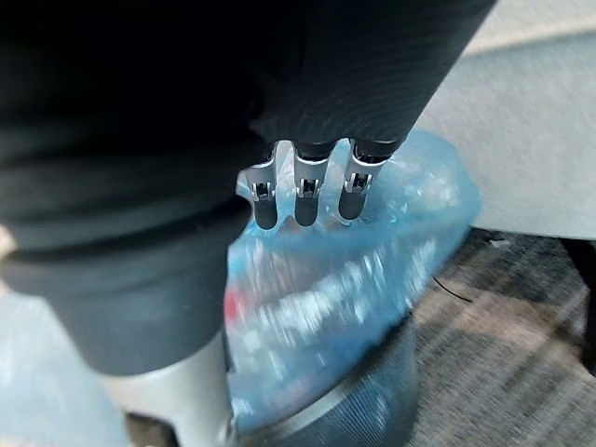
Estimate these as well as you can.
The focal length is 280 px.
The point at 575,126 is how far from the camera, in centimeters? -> 14.5cm
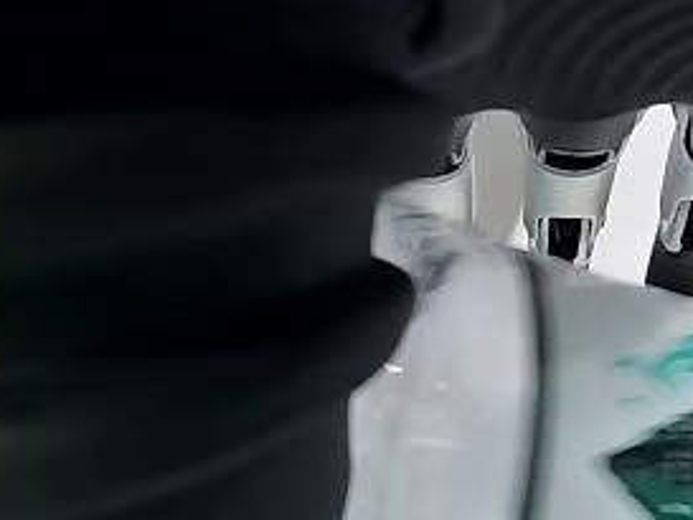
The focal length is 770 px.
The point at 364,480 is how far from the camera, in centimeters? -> 8.9cm
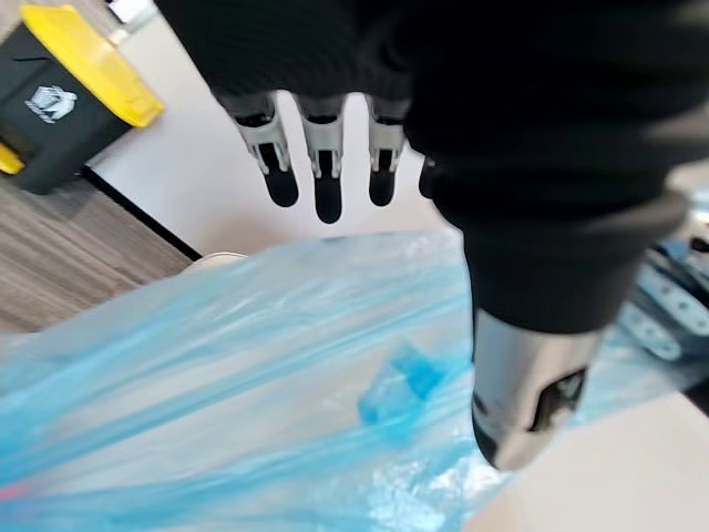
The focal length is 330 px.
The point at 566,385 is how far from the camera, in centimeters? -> 6.6cm
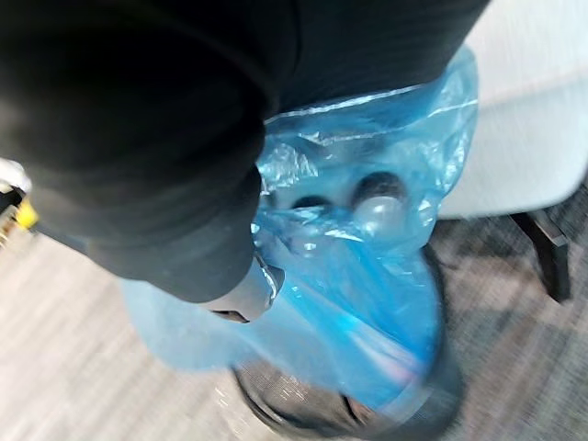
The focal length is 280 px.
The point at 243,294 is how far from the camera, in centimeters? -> 10.0cm
